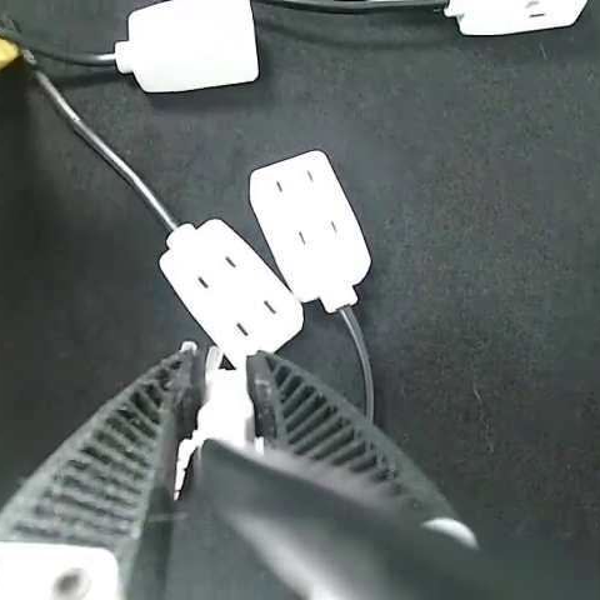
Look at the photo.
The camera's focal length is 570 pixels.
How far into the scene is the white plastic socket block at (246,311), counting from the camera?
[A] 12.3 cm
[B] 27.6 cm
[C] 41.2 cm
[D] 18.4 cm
D
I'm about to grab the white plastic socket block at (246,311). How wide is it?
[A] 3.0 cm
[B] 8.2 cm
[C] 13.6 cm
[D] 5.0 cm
A
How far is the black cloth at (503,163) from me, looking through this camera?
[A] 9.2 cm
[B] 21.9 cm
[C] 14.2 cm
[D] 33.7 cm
B
